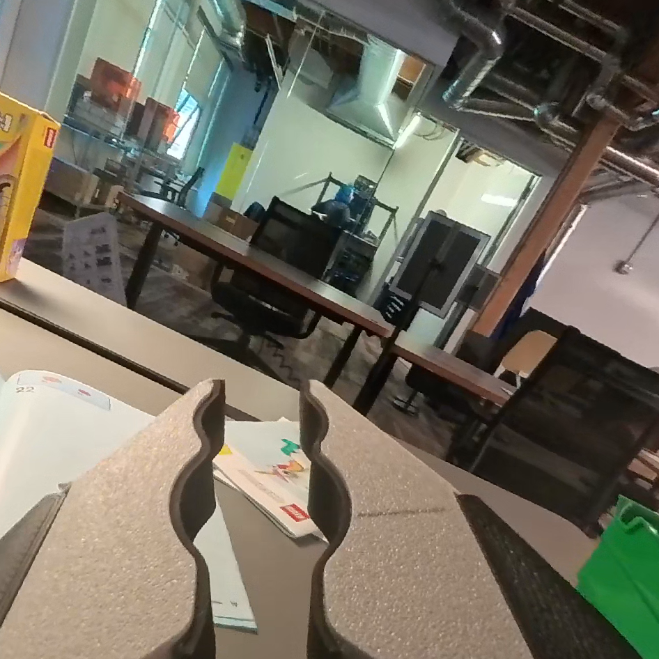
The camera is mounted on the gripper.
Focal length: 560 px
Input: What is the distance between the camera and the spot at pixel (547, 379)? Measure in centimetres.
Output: 195.0 centimetres
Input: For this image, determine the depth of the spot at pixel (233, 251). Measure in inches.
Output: 90.2 inches
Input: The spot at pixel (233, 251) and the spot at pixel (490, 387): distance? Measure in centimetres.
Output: 118.3 centimetres
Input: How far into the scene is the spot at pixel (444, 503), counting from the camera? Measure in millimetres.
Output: 92 millimetres
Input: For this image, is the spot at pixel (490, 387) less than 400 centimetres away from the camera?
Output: yes
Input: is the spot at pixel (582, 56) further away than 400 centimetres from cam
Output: yes
